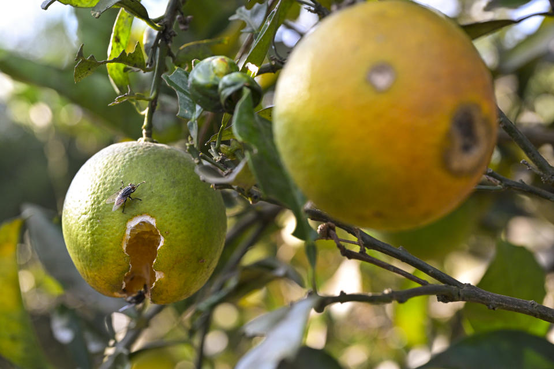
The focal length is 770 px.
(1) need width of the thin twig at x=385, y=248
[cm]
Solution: 0.4 cm
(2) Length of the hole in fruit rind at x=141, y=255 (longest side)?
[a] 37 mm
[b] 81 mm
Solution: [a]
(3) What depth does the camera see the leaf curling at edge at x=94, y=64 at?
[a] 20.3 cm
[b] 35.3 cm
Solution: [b]
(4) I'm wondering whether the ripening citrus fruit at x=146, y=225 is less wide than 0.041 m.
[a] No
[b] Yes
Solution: [a]
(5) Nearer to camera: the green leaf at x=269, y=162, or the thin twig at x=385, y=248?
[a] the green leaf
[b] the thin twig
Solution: [a]
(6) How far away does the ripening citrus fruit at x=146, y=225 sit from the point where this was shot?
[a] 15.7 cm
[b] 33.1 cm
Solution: [b]
